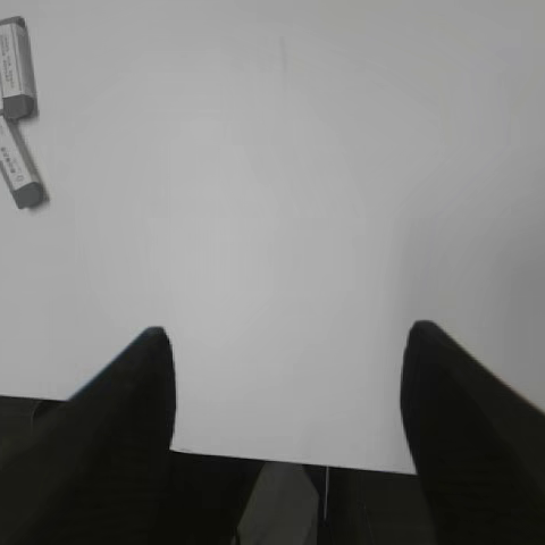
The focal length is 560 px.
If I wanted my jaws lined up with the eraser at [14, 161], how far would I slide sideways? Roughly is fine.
0.16 m left

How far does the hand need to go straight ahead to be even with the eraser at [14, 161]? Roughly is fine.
0.22 m

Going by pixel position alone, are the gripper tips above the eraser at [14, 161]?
no

